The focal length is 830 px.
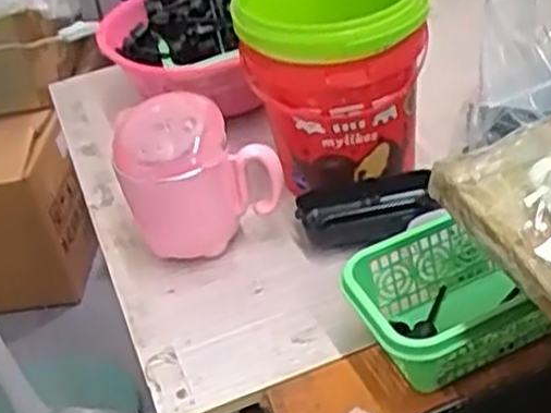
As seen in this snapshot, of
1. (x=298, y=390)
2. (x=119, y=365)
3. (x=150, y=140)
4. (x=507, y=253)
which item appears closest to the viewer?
(x=507, y=253)

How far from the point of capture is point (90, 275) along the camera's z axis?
5.606 feet

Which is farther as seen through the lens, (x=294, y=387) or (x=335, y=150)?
(x=335, y=150)

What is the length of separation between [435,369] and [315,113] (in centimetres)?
20.4

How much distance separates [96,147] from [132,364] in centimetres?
100.9

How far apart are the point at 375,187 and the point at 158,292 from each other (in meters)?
0.176

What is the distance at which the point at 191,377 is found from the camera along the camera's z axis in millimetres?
526

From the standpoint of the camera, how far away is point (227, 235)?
616 mm

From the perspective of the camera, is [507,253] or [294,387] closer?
[507,253]

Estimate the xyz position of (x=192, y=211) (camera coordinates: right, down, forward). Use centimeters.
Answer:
(-5.7, 0.4, 59.0)

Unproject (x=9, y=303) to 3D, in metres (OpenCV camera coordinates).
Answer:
(-0.537, 0.200, 1.754)

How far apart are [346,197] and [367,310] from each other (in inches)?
6.40

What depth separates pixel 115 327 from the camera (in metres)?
1.692

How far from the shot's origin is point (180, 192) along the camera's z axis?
0.574 m

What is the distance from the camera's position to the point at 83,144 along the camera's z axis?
768 mm

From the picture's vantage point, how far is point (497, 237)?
38.7cm

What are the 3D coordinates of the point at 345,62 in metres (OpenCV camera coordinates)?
(0.047, -0.094, 0.553)

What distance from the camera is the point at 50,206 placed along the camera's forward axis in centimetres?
165.1

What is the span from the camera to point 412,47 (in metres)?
0.569

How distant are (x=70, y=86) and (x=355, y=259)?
472mm

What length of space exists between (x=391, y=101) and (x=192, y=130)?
0.139 meters

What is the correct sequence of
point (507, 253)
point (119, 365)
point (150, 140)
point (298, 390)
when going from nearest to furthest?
point (507, 253)
point (298, 390)
point (150, 140)
point (119, 365)
